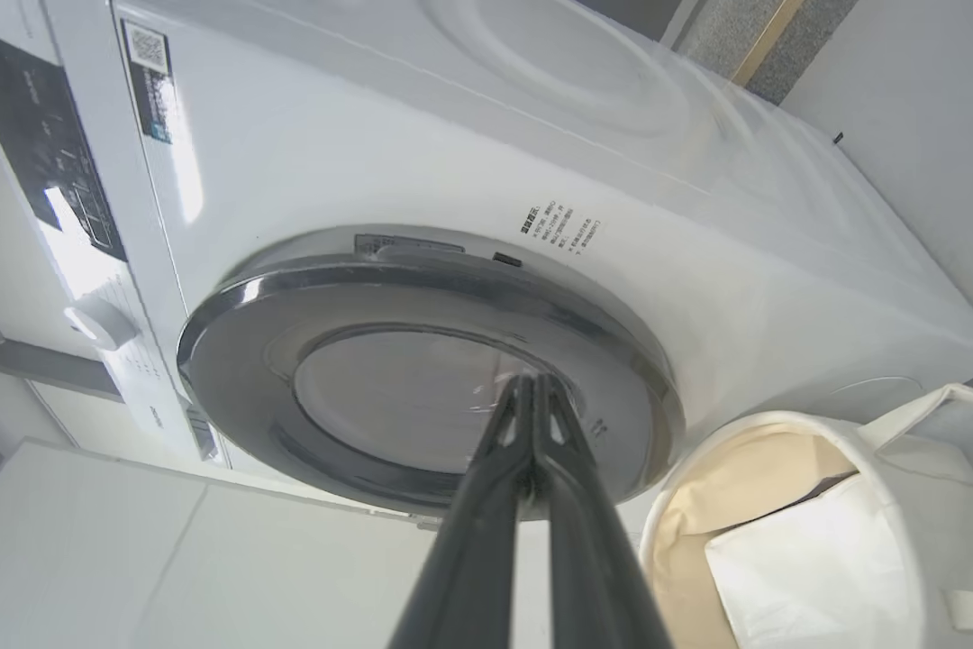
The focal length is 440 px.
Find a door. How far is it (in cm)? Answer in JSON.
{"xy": [368, 297], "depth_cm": 30.7}
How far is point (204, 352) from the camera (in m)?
0.368
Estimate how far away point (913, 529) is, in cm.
27.7
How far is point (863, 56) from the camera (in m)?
0.685
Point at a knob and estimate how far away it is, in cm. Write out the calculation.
Location: (101, 325)
Opposite edges: (76, 300), (125, 344)
Size in the image = sqrt((125 - 76)^2 + (344 - 300)^2) = 66 px
Actual size: about 5.8 cm
Depth = focal length * actual size / size in the image = 440 * 5.8 / 66 = 38.7 cm
